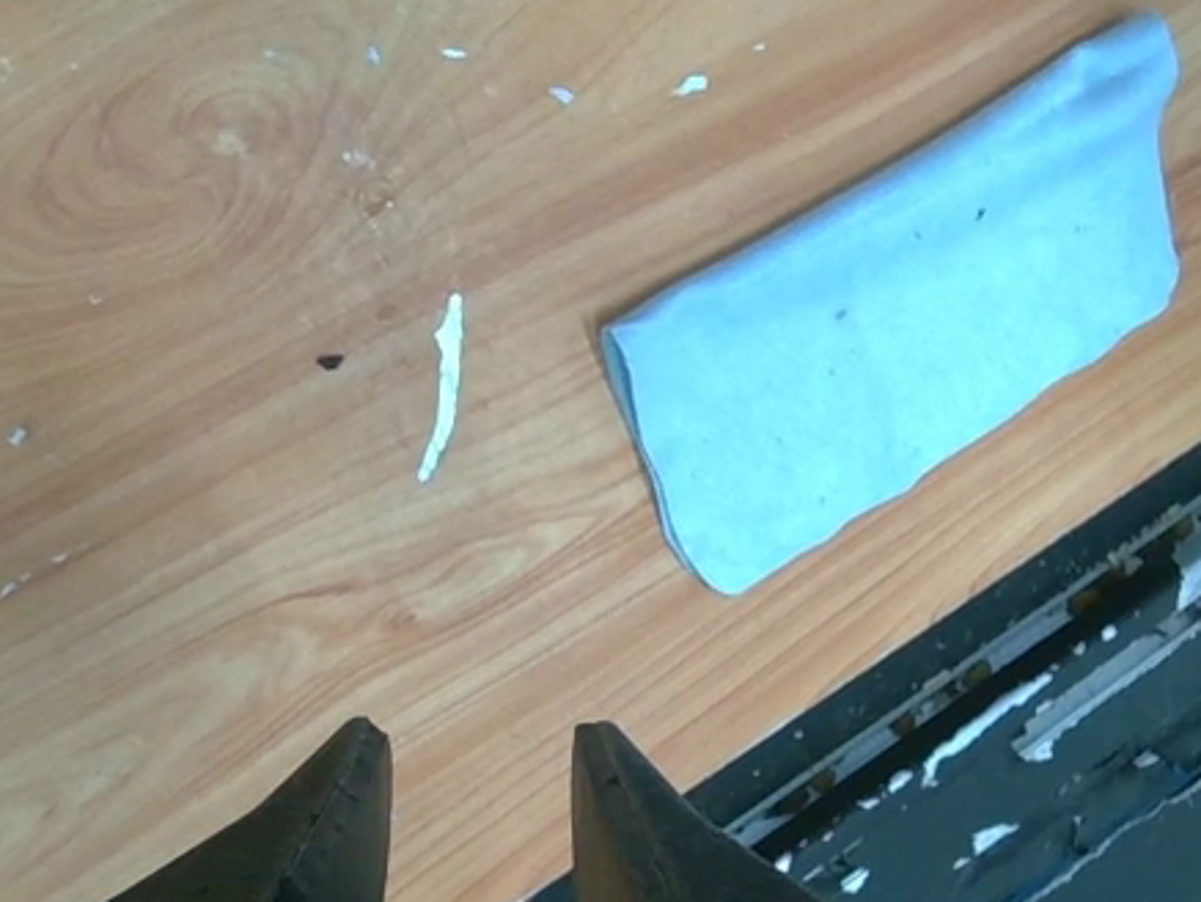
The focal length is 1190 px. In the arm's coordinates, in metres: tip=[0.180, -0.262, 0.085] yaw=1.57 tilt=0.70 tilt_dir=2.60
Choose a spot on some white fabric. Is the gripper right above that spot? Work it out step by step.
White fabric: pixel (845, 353)
Spot straight below the gripper: (315, 575)
Gap right in the picture ≈ 0.112 m
Gap up in the picture ≈ 0.038 m
Picture right, in the arm's axes = (cos(yaw), sin(yaw)) = (cos(1.57), sin(1.57)) = (0.001, 1.000)
Picture up, in the arm's axes = (-sin(yaw), cos(yaw)) = (-1.000, 0.001)
Move = gap right × picture right + gap up × picture up = 0.112 × (0.001, 1.000) + 0.038 × (-1.000, 0.001) = (-0.038, 0.112) m
New position = tip + move = (0.180, -0.262) + (-0.038, 0.112) = (0.142, -0.150) m
Length of the move = √((-0.038)² + 0.112²) = 0.118 m
Lined up (within 0.02 m)? 0.118 ≥ 0.02, so no
